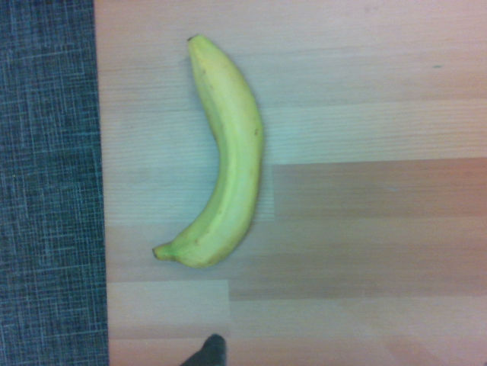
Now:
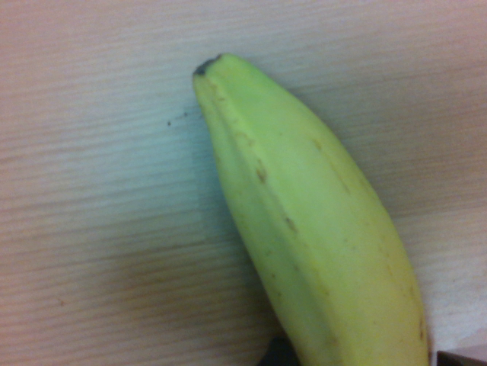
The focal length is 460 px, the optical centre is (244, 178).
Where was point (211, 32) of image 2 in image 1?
[199, 29]
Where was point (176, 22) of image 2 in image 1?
[186, 24]
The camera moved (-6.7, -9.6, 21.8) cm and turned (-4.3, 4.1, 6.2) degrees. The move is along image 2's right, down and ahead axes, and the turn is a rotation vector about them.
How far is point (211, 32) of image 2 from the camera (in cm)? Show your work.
Same point in image 1: (199, 29)
Lens distortion: small
Without the rotation = (199, 29) rotated by (4.3, -4.1, -6.2) degrees = (145, -4)
Shift in x = 145 - 211 = -66 px
Pixels from centre = 145 - 244 = -99 px
Depth = (focal length * move right - pixels from centre * move ahead) / shift = (460 * (-6.7) - (-99) * 21.8) / (-66) = (-3082 - (-2158.2)) / (-66) = -923.8 / (-66) = 14.0 cm
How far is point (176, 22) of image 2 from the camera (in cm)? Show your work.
Same point in image 1: (186, 24)
Lens distortion: small
Without the rotation = (186, 24) rotated by (4.3, -4.1, -6.2) degrees = (131, -8)
Shift in x = 131 - 176 = -45 px
Pixels from centre = 131 - 244 = -113 px
Depth = (focal length * move right - pixels from centre * move ahead) / shift = (460 * (-6.7) - (-113) * 21.8) / (-45) = (-3082 - (-2463.4)) / (-45) = -618.6 / (-45) = 13.7 cm
